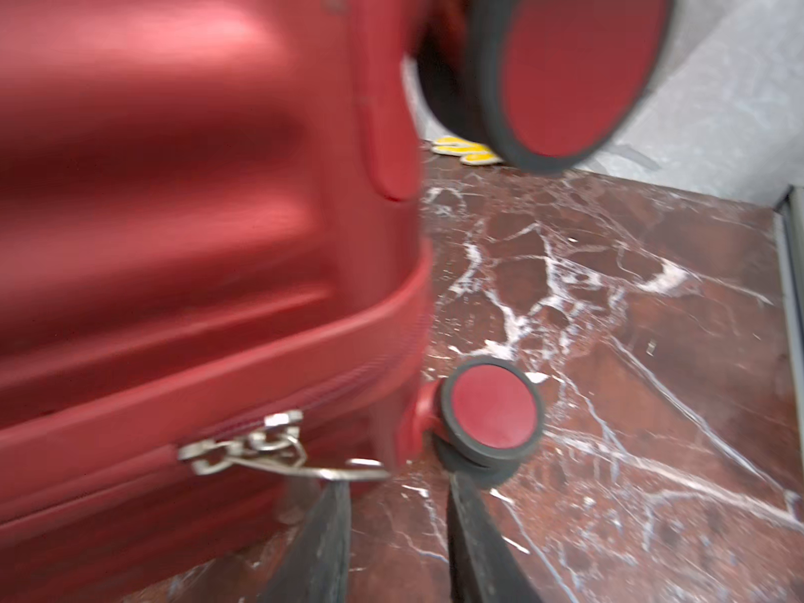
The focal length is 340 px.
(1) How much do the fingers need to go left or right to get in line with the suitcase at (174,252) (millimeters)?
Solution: That's 46 millimeters to the left.
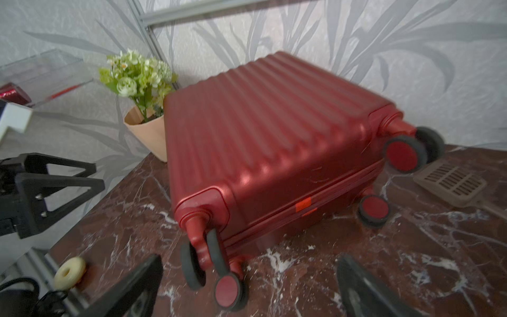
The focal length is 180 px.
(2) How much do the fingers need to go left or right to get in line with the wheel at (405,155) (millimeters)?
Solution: That's 227 millimeters to the right.
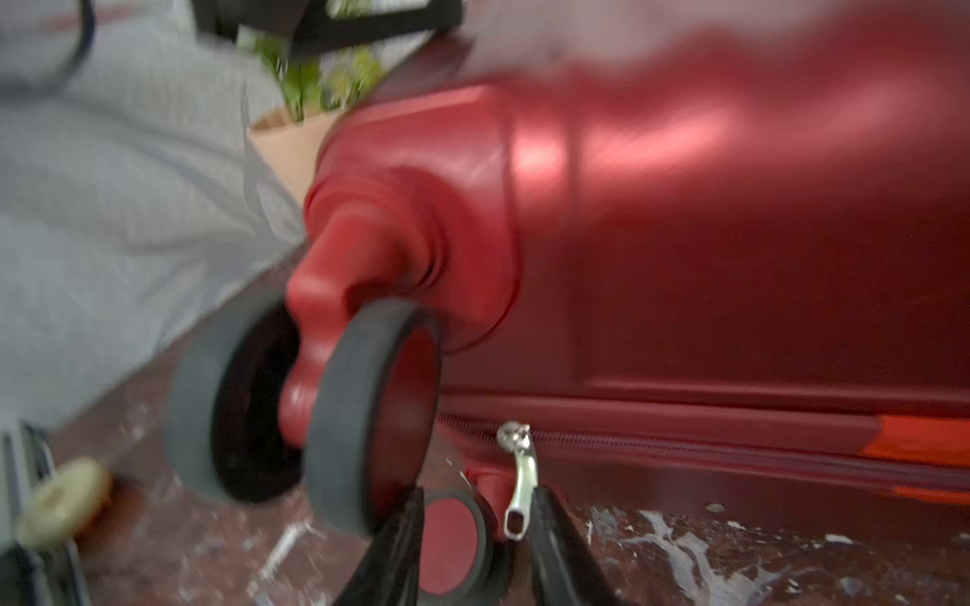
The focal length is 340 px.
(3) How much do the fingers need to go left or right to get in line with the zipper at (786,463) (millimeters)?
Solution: That's 126 millimeters to the right.
